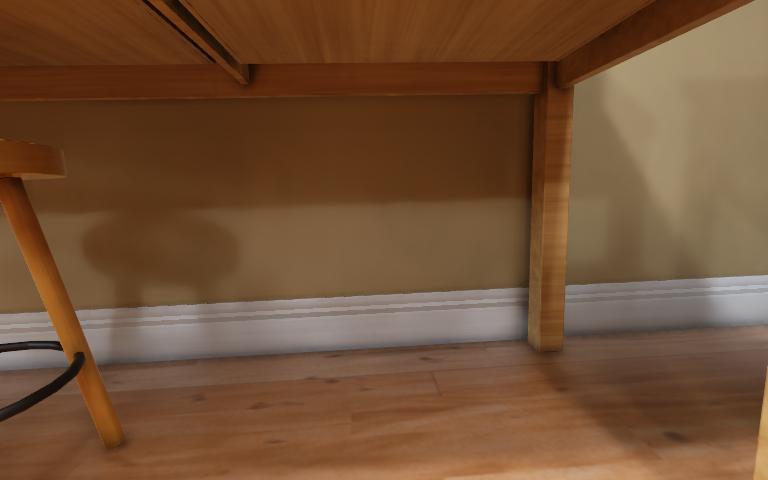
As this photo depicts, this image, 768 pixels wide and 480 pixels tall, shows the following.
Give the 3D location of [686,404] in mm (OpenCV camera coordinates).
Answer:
(536, 291, 649)

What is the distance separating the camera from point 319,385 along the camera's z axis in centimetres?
74.8

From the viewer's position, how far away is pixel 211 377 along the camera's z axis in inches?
31.25

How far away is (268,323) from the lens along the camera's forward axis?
884 millimetres

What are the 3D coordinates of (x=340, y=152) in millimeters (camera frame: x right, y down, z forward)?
(-101, -204, 853)

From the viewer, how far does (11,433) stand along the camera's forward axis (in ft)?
2.056

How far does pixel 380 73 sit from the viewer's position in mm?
762

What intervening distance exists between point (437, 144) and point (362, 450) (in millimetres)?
647

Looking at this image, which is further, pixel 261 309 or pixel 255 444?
pixel 261 309

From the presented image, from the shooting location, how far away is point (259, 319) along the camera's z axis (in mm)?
885

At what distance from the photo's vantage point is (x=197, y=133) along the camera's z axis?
0.825 metres

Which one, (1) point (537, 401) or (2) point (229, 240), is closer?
(1) point (537, 401)

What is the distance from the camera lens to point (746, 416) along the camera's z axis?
61.2cm

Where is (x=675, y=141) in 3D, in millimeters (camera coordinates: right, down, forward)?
(722, -244, 907)

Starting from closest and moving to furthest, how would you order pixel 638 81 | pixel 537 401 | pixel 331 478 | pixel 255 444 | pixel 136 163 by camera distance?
pixel 331 478, pixel 255 444, pixel 537 401, pixel 136 163, pixel 638 81

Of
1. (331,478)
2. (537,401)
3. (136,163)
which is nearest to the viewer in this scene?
(331,478)

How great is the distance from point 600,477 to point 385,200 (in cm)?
63.4

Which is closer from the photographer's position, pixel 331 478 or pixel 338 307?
pixel 331 478

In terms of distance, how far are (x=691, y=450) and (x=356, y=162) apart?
782 millimetres

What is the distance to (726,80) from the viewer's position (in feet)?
2.932

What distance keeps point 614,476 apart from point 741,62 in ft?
3.328

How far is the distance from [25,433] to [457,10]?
955 millimetres

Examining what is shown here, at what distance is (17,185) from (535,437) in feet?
2.686
